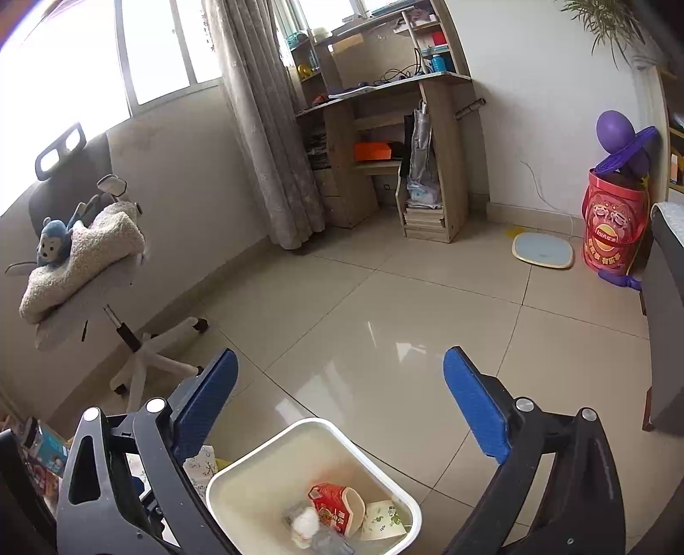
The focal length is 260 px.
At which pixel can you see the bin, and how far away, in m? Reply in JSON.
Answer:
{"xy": [240, 474], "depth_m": 0.273}

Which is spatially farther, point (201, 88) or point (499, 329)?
point (201, 88)

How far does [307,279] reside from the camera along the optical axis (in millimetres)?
1161

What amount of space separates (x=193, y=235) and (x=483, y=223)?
1481mm

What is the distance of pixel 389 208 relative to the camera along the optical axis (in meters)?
1.607

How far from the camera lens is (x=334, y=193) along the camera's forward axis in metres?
1.397

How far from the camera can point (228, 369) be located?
0.316 ft

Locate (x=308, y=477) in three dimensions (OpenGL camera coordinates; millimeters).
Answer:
(-58, -339, -353)

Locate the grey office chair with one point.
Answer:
[81,307]

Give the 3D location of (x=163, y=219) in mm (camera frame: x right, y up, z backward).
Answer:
(-893, 300, -1075)

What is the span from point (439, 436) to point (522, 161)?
109.4 centimetres

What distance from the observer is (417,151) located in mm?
881

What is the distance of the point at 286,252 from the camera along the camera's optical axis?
1452 millimetres

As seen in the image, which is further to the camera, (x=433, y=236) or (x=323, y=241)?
(x=323, y=241)

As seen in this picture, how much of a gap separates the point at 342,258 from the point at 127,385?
3.991ft

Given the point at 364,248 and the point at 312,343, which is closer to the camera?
the point at 312,343

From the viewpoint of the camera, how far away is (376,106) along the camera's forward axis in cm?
121.0

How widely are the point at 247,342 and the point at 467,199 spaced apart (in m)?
1.240

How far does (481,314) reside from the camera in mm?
718
